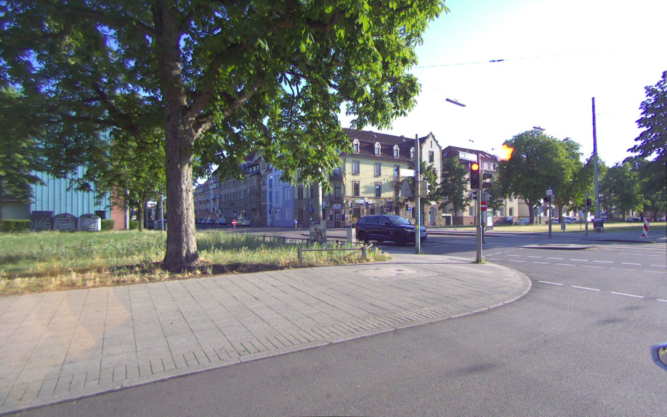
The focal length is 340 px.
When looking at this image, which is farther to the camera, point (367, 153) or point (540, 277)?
point (367, 153)

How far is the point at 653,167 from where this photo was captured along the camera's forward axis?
29505 millimetres

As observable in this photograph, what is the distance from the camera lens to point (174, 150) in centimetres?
760

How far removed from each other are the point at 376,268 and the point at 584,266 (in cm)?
636

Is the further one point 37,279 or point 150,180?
point 150,180

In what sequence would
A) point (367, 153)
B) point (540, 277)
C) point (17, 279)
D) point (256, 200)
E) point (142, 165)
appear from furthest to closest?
point (256, 200), point (367, 153), point (142, 165), point (540, 277), point (17, 279)

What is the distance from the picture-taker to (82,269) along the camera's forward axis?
22.8 ft

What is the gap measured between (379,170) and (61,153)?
5178 centimetres

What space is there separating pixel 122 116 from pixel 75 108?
1262 mm

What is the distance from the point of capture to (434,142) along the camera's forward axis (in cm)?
6697

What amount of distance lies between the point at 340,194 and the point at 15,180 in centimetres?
3876

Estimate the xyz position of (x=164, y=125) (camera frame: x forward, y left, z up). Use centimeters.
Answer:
(757, 379, 182)

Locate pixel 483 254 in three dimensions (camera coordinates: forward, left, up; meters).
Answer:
(13.35, -5.74, -1.62)

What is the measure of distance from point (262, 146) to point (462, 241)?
11.4 metres

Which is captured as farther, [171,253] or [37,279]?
[171,253]

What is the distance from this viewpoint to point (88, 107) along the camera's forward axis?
9824mm

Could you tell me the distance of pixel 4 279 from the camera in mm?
6284

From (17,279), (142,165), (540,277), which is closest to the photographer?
(17,279)

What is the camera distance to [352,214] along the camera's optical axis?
5555cm

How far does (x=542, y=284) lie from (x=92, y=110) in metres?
12.1

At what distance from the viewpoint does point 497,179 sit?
2587 inches

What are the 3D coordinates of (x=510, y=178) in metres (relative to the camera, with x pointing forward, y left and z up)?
(59.10, -30.20, 5.41)

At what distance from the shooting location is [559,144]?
192 ft
